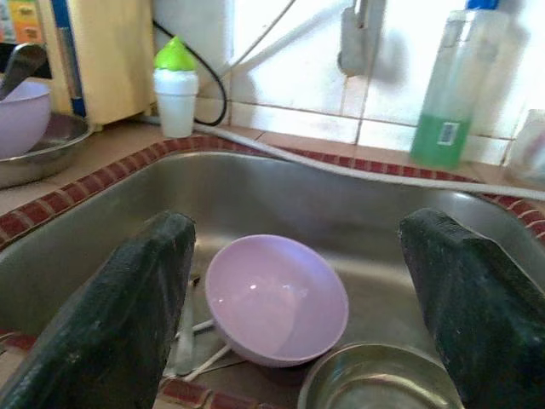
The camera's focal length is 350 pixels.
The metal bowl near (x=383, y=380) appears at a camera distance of 0.298 meters.
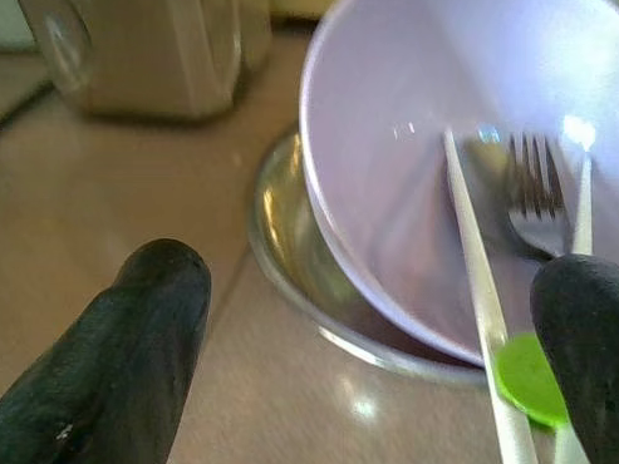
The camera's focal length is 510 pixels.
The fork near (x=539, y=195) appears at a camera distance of 0.194 meters.
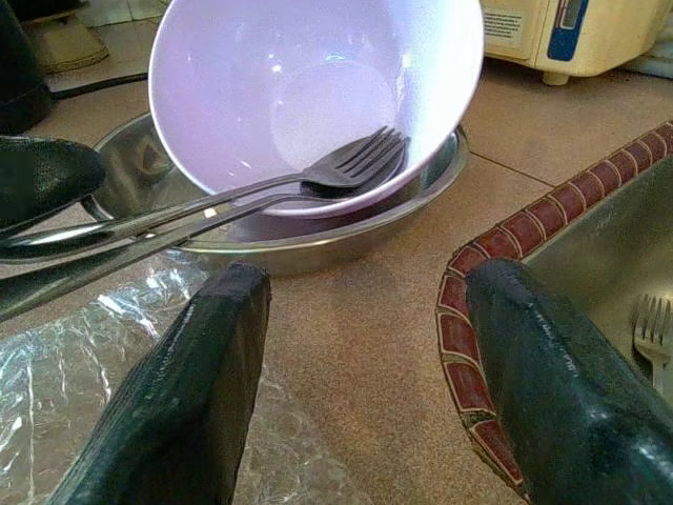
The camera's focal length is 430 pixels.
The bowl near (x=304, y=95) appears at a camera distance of 0.229 meters.
